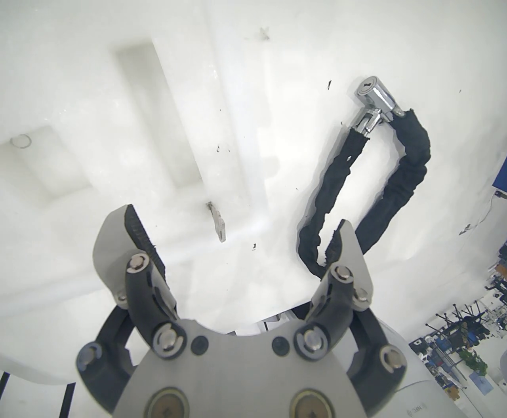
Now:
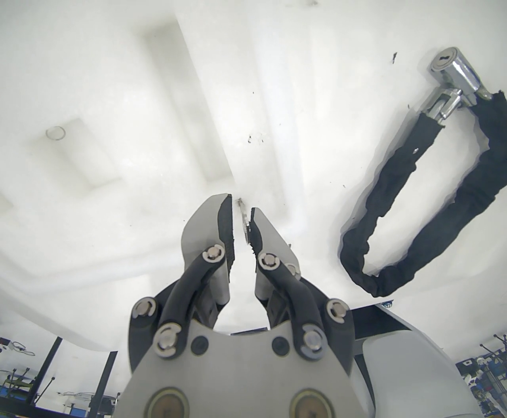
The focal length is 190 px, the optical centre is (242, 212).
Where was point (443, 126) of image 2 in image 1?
[368, 138]
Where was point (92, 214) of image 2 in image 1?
[55, 225]
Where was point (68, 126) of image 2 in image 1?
[34, 135]
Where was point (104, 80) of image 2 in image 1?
[78, 92]
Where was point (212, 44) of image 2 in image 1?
[184, 67]
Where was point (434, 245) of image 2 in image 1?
[371, 234]
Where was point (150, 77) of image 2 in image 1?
[125, 91]
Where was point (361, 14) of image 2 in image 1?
[303, 48]
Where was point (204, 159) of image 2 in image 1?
[175, 167]
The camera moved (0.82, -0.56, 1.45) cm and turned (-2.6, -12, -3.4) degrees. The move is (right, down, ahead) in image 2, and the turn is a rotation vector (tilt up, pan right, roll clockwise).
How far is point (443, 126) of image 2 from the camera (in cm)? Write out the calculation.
In image 1: (368, 138)
Lens distortion: too large to triangulate
Estimated depth: about 13.3 cm
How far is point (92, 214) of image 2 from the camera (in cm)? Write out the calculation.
In image 1: (55, 225)
Lens distortion: too large to triangulate
Estimated depth: about 13.3 cm
